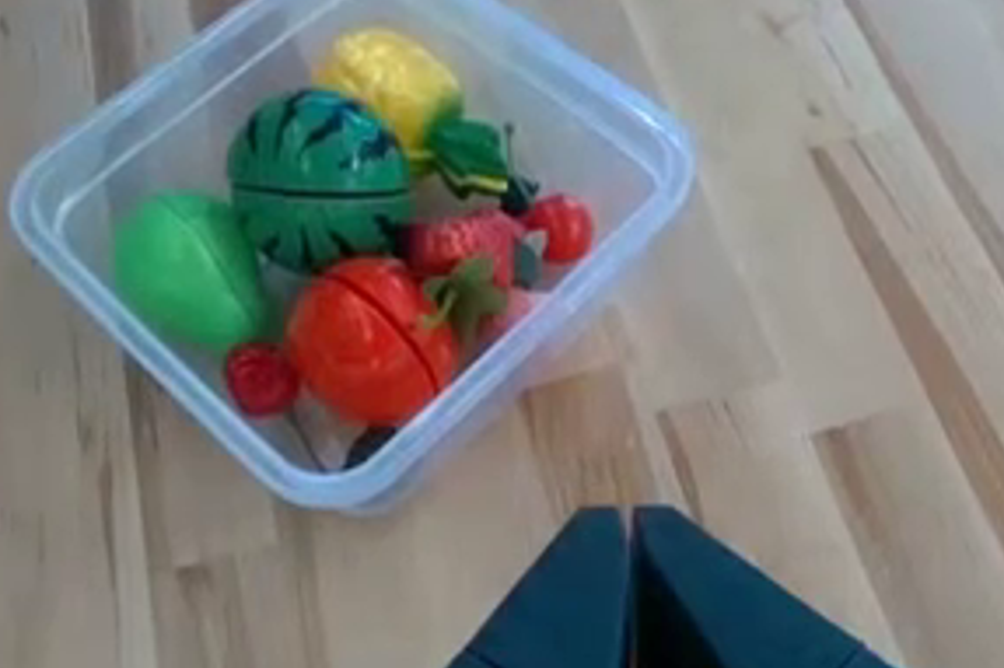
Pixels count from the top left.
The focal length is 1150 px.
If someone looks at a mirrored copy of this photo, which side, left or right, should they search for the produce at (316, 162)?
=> right
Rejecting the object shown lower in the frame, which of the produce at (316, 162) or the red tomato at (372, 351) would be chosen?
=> the produce
